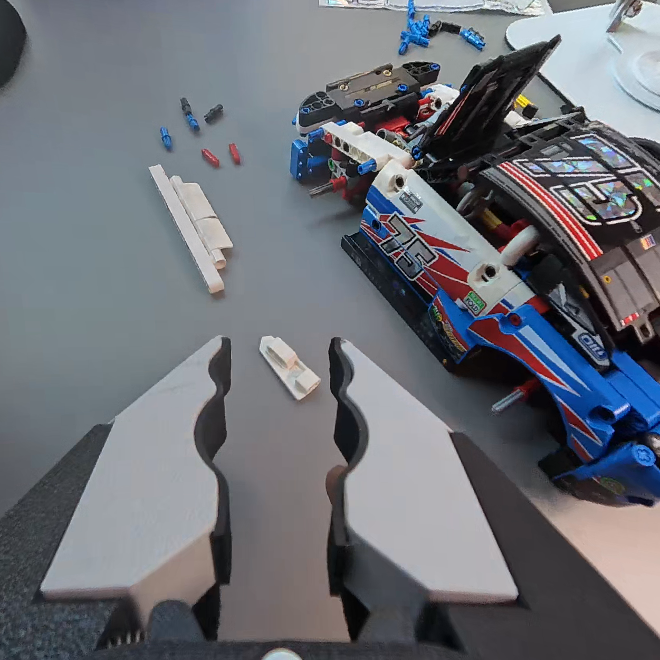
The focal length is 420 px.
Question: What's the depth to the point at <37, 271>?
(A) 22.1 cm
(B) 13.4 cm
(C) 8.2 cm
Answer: (A) 22.1 cm

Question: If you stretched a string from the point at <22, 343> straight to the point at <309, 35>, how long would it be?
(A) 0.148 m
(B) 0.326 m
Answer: (B) 0.326 m

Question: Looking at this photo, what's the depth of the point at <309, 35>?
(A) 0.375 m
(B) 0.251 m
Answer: (A) 0.375 m

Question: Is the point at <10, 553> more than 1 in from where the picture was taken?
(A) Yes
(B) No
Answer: (A) Yes

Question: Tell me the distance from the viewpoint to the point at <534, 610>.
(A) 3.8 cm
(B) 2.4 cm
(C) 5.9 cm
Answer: (C) 5.9 cm

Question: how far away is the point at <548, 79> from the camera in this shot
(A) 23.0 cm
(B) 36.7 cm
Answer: (B) 36.7 cm

